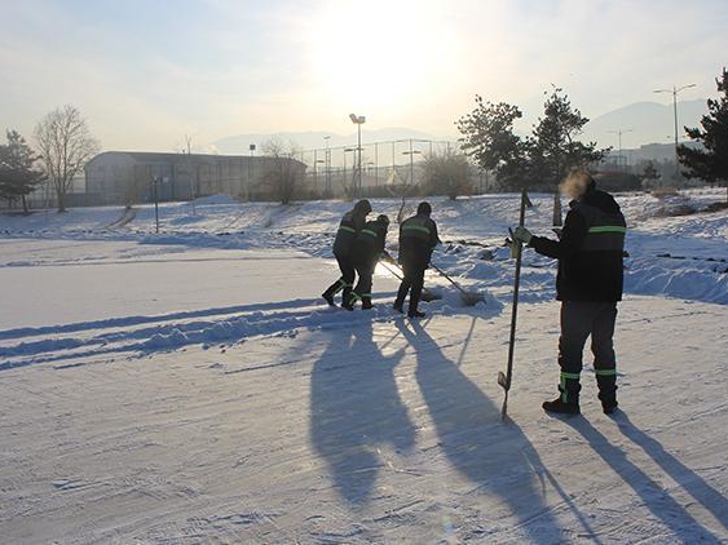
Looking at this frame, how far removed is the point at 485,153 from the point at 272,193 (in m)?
22.6

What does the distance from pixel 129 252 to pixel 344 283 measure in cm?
1448

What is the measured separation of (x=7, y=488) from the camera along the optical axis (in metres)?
4.16

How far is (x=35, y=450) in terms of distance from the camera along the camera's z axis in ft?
15.7

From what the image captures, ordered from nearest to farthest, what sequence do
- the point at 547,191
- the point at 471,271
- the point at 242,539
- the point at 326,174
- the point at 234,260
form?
the point at 242,539, the point at 471,271, the point at 234,260, the point at 547,191, the point at 326,174

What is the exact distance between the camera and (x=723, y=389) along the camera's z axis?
5887 millimetres

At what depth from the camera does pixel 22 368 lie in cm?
702

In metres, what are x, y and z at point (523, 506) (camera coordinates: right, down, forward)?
(0.81, 1.20, 3.78)

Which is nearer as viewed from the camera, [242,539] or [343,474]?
[242,539]

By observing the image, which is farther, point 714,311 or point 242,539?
point 714,311

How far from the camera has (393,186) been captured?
50058 millimetres

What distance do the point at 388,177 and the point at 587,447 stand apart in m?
59.4

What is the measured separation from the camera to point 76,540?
3.53 m

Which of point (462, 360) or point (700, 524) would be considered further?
point (462, 360)

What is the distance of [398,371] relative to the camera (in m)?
6.81

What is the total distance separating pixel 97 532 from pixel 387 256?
7.66 metres

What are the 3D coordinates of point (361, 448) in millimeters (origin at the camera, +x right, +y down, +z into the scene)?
(-15, 1102, 4691)

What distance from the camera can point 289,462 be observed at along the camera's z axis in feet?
14.6

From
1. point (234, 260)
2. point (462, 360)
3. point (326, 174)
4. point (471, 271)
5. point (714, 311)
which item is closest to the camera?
point (462, 360)

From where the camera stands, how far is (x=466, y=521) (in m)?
3.63

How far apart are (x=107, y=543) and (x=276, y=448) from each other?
1379mm

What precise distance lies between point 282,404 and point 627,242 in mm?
16934

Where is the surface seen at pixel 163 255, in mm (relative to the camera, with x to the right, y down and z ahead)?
(-5727, -501, 21817)
